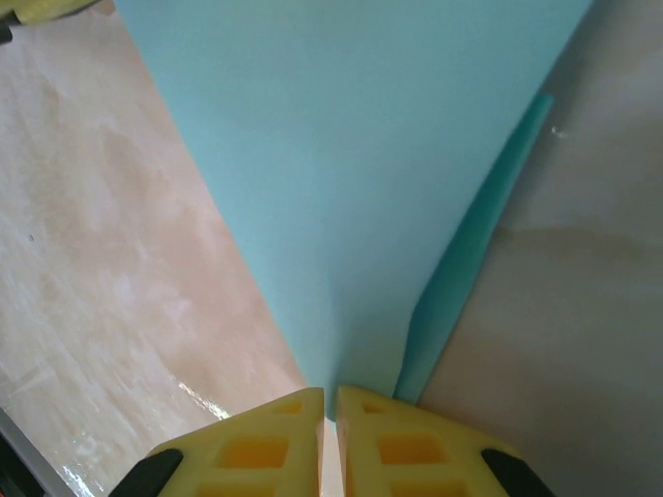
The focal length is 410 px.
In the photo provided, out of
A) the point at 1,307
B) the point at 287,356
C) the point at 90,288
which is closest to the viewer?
the point at 287,356

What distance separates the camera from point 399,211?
7.0cm

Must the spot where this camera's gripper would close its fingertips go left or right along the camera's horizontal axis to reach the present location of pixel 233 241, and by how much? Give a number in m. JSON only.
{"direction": "left", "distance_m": 0.025}

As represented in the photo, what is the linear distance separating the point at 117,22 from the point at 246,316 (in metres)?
0.080

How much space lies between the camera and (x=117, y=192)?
123 millimetres

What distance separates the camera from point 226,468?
6.0 centimetres

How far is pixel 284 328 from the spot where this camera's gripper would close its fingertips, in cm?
2.1

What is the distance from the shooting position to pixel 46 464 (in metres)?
0.267

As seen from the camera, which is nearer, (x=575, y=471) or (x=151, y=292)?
(x=575, y=471)

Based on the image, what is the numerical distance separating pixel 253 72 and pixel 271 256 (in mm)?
38

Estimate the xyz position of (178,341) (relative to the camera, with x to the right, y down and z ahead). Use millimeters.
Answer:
(-48, 28, 127)

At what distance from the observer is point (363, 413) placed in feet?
0.249

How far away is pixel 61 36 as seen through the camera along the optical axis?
116mm

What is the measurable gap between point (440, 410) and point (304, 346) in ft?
0.106

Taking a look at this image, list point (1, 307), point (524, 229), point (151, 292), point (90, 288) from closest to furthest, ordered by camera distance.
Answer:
point (524, 229) < point (151, 292) < point (90, 288) < point (1, 307)

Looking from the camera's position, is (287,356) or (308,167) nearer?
(308,167)

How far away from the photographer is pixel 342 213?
7.7cm

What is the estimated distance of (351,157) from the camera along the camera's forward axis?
72 millimetres

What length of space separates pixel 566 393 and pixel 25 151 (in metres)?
0.186

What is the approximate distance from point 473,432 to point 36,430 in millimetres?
295

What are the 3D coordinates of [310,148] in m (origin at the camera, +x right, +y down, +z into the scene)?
(-0.004, -0.020, 0.077)

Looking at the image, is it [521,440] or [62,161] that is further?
[62,161]

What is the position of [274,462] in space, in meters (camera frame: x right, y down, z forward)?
(-0.010, 0.037, 0.071)

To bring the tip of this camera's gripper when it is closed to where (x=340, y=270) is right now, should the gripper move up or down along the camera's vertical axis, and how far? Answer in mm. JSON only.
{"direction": "up", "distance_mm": 32}

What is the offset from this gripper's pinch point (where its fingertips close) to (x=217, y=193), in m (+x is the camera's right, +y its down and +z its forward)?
(-0.028, -0.049, 0.003)

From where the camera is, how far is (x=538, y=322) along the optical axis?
64 mm
